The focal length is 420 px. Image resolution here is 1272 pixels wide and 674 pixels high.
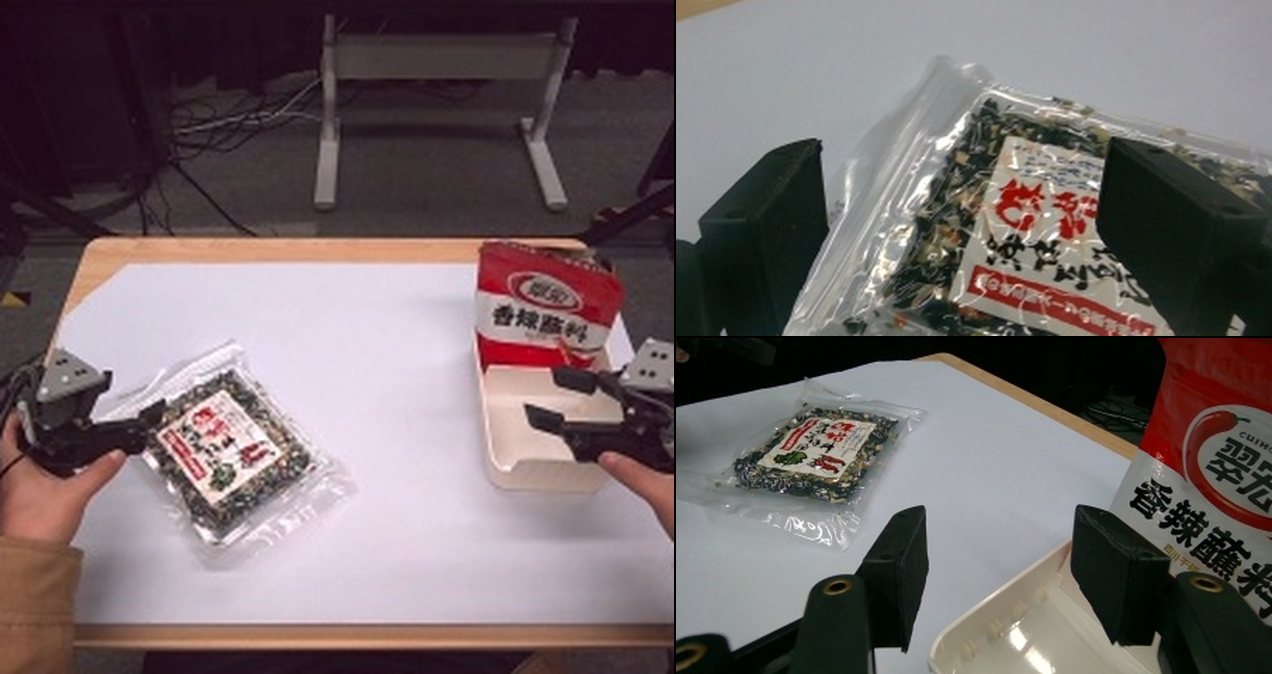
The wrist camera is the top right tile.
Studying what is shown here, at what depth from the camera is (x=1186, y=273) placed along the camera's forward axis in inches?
3.26

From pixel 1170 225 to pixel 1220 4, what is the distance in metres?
0.32

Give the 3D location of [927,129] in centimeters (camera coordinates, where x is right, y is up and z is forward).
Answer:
(-2.8, 2.2, 23.9)

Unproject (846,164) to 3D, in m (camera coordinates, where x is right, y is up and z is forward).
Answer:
(-0.071, 0.002, 0.227)

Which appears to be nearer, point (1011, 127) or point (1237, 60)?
point (1011, 127)

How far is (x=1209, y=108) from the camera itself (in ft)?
0.89

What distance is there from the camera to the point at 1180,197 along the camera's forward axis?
8.5 centimetres

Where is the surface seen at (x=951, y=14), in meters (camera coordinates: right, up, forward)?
(-0.018, 0.117, 0.321)

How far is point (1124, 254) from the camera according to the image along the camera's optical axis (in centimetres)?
10.2

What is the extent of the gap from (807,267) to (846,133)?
167mm

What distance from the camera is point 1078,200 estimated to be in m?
0.21

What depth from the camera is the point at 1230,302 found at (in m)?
0.08

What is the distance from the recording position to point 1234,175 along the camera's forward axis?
227 mm

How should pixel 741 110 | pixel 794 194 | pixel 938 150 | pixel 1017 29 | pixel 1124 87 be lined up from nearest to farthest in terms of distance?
pixel 794 194 → pixel 938 150 → pixel 741 110 → pixel 1124 87 → pixel 1017 29

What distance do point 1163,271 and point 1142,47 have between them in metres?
0.25

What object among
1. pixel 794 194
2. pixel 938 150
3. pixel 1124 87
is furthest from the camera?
pixel 1124 87

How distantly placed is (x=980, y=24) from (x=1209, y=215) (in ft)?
0.88

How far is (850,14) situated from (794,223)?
0.904ft

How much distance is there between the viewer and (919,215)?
0.20 meters

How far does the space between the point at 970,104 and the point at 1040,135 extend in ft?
0.15

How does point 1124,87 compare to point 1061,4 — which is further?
point 1061,4

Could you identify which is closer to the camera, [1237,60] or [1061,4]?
[1237,60]

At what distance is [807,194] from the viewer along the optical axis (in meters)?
0.09
